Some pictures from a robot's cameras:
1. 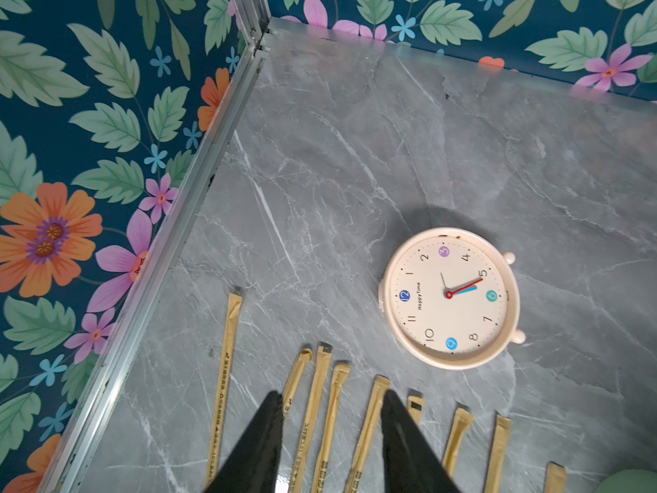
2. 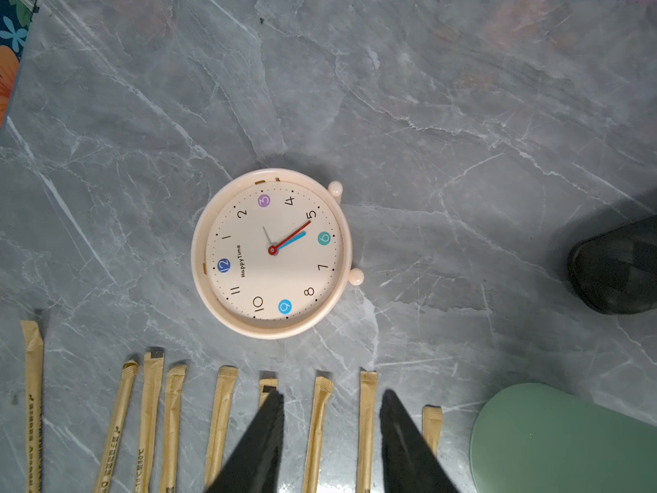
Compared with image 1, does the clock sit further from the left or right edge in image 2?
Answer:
right
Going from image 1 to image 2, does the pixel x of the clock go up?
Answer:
no
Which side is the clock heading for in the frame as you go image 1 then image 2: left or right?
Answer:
left
